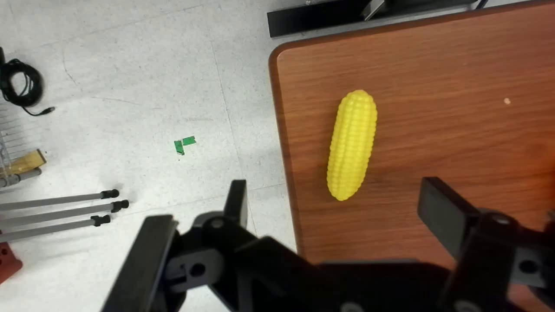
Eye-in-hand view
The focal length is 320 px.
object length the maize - 92 mm
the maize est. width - 32 mm
